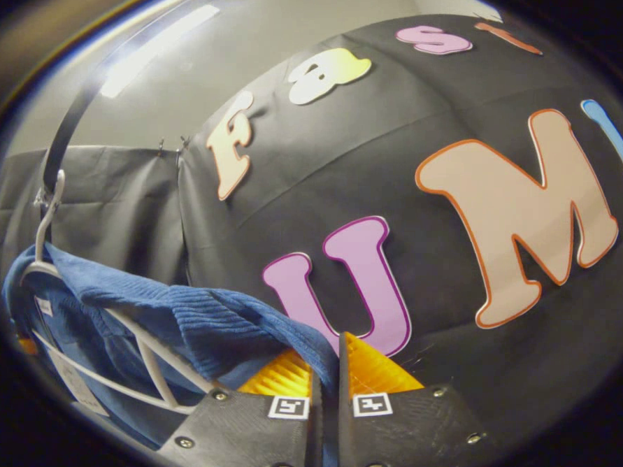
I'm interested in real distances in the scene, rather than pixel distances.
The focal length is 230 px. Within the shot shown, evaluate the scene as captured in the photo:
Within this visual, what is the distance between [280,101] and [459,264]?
577mm

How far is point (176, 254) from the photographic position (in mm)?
632

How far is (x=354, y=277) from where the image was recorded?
33.8 centimetres

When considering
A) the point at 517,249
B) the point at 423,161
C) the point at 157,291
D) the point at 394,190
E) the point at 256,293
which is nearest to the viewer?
the point at 157,291

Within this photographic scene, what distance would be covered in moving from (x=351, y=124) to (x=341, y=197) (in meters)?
0.159

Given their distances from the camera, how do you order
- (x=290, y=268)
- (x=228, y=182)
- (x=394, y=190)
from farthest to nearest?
(x=228, y=182), (x=290, y=268), (x=394, y=190)

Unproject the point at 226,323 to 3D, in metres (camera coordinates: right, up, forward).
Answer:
(-0.047, -0.054, 0.106)

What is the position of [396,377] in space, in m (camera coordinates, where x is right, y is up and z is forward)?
(0.039, -0.076, 0.078)

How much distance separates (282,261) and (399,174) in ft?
0.908

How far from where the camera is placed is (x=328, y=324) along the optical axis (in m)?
0.365

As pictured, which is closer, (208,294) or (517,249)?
(208,294)

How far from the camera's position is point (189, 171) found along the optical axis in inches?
29.70

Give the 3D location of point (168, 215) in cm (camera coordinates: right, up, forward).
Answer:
(-51.6, 7.7, 68.1)

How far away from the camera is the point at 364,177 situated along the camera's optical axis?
1.083ft

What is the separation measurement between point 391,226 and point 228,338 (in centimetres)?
26.7

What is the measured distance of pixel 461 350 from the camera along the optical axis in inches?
8.89

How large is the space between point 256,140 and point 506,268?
0.584 metres

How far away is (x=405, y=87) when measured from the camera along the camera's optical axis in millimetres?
302

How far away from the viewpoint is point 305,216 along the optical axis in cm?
39.7

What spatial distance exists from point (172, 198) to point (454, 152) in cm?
87.2

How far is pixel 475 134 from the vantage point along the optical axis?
230mm

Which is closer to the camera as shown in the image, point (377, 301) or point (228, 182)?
point (377, 301)
